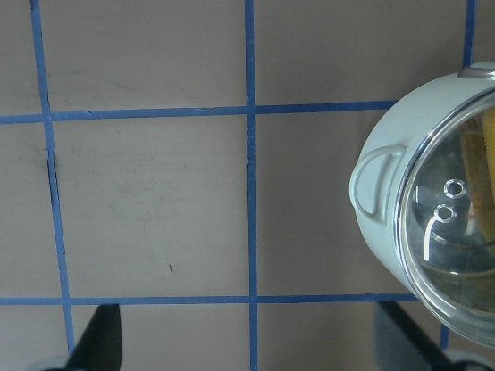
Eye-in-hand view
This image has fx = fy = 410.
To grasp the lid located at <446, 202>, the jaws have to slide right.
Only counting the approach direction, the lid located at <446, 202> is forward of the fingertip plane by 27.6 cm.
